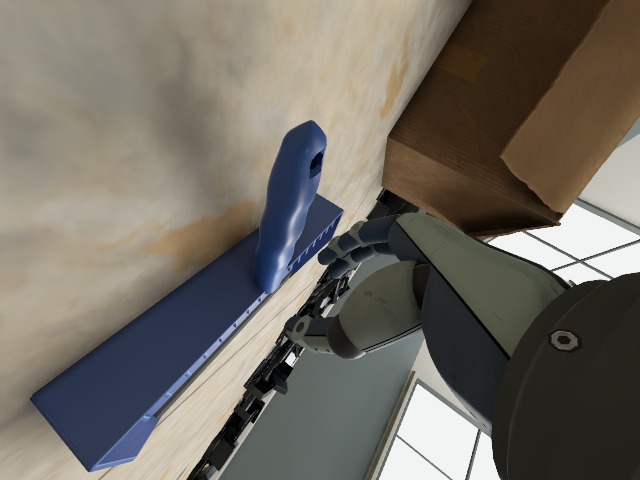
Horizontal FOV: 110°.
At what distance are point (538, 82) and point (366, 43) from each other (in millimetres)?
417

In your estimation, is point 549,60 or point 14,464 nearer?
point 14,464

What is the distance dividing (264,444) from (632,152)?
10.349ft

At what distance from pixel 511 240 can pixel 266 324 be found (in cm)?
266.4

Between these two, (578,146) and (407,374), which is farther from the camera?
(407,374)

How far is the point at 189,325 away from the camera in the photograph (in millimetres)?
143

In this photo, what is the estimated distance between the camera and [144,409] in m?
0.114

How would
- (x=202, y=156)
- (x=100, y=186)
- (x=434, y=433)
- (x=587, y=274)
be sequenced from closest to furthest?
1. (x=100, y=186)
2. (x=202, y=156)
3. (x=434, y=433)
4. (x=587, y=274)

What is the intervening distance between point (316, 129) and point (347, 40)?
0.133 meters

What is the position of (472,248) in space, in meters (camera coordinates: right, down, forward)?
(0.048, 0.003, 0.070)

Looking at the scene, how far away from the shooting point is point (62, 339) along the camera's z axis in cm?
10.6

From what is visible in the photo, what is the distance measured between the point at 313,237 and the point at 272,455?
7.359ft

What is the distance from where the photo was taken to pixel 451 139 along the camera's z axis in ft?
1.394

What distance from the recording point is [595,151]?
0.360m

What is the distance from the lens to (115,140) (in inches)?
3.16

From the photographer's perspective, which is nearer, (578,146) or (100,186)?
(100,186)

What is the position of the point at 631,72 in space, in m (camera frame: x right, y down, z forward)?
(0.470, -0.253, 0.338)

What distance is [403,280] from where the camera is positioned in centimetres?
7.5

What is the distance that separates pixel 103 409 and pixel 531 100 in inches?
25.51

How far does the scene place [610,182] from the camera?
151.0 centimetres

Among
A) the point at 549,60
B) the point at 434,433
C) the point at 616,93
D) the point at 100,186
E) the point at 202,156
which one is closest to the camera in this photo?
the point at 100,186

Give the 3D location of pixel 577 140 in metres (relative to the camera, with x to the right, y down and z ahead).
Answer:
(0.399, -0.154, 0.348)

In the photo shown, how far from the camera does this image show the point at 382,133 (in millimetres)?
408
